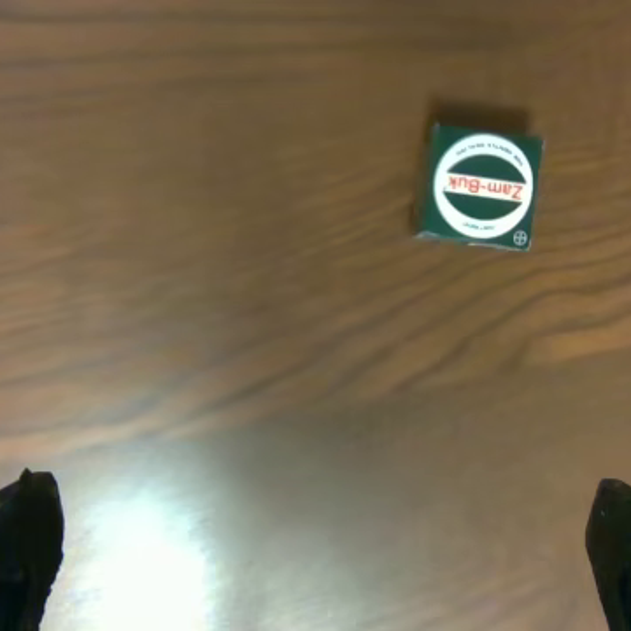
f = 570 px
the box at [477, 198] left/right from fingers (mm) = right 82
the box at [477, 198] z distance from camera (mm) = 308
